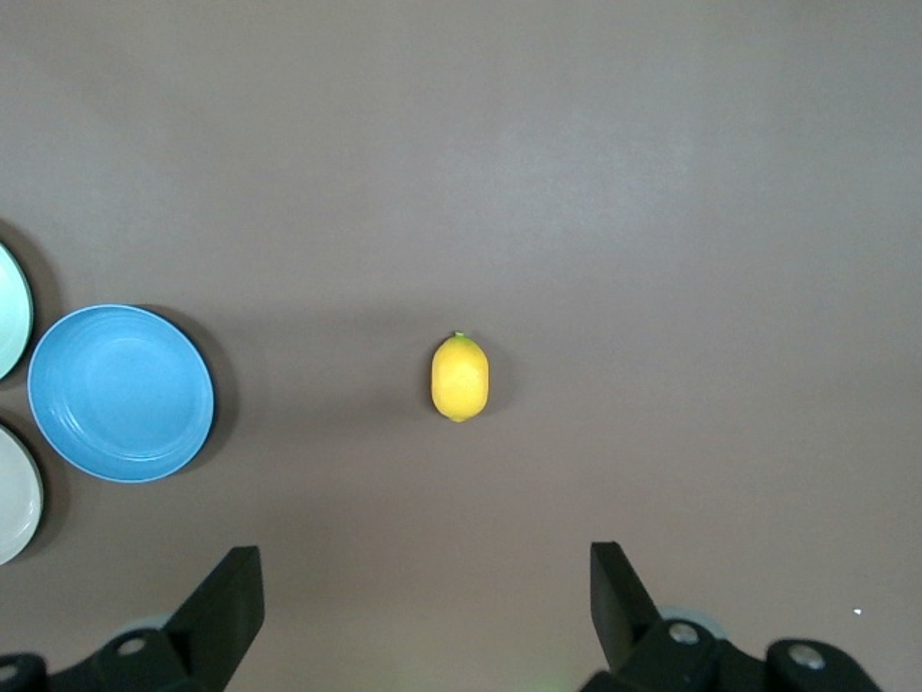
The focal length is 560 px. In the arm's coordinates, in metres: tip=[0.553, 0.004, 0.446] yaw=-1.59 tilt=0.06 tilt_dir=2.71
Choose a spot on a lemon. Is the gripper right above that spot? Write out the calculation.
Lemon: pixel (458, 361)
Where the gripper would land: (460, 334)
Gap right in the image ≈ -0.001 m
Gap up in the image ≈ -0.021 m
Image right, in the arm's axes = (cos(yaw), sin(yaw)) = (cos(-1.59), sin(-1.59)) = (-0.019, -1.000)
Image up, in the arm's axes = (-sin(yaw), cos(yaw)) = (1.000, -0.019)
Move = gap right × image right + gap up × image up = -0.001 × (-0.019, -1.000) + (-0.021) × (1.000, -0.019) = (-0.021, 0.001) m
New position = tip + move = (0.553, 0.004) + (-0.021, 0.001) = (0.532, 0.005) m
Distance to move = √((-0.021)² + 0.001²) = 0.021 m
Lined up (within 0.02 m)? 0.021 ≥ 0.02, so no
